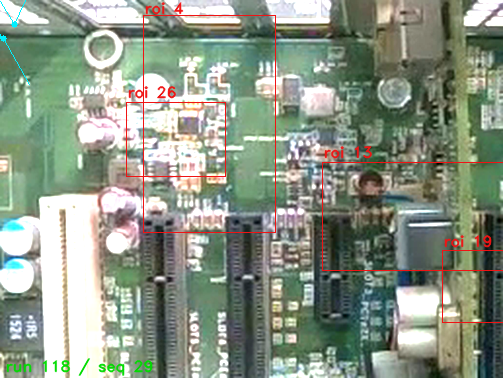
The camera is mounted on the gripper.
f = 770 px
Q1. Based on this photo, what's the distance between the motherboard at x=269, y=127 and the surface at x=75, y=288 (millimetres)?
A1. I'd say 59mm.

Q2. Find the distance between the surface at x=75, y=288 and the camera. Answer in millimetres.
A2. It's roughly 183mm from the lens.

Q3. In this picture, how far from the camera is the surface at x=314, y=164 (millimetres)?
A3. That's 187mm.

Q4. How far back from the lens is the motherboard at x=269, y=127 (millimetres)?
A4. The depth is 188mm.

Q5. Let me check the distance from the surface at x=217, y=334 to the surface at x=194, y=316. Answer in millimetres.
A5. About 7mm.

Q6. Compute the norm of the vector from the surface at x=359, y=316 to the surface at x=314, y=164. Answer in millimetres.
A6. Roughly 39mm in a straight line.

